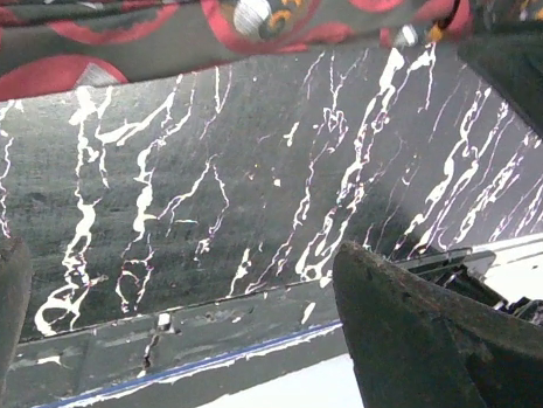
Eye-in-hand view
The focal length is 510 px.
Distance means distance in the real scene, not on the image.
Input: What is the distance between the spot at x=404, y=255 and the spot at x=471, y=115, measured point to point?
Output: 0.152 m
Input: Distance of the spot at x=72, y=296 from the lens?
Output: 0.271 m
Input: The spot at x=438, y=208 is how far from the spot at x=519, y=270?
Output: 0.370 m
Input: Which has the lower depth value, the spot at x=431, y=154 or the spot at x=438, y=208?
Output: The spot at x=431, y=154
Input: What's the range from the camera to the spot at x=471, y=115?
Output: 0.449 m
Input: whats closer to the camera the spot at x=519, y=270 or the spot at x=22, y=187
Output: The spot at x=22, y=187
